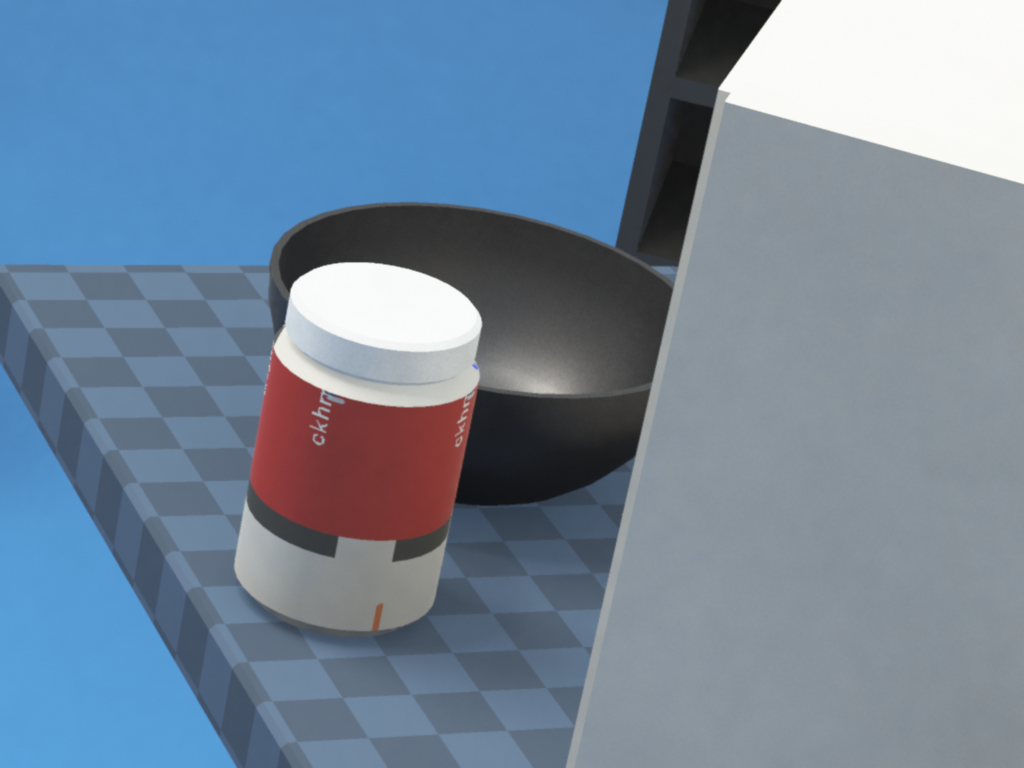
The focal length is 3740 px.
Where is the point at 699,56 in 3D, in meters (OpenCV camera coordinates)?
(0.147, -0.257, 2.941)

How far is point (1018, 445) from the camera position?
3.034 ft

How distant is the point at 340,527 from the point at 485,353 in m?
0.209

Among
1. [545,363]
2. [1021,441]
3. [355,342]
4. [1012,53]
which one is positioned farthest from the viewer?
[545,363]

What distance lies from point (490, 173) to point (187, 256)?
402 mm

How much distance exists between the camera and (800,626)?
960mm

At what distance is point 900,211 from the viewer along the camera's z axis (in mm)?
910

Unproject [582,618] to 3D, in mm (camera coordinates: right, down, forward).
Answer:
(23, 78, 1247)

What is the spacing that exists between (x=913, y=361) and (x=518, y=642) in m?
0.328

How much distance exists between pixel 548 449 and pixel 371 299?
0.104m

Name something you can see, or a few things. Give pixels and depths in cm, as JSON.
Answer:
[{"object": "jar", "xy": [359, 449], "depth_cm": 117.0}]

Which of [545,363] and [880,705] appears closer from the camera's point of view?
[880,705]

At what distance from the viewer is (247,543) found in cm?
120.7

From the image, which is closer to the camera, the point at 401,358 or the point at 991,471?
the point at 991,471

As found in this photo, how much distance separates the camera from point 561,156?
356.2cm

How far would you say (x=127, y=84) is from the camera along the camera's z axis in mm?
3521

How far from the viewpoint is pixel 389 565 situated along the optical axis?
1.192m

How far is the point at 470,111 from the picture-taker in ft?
11.888
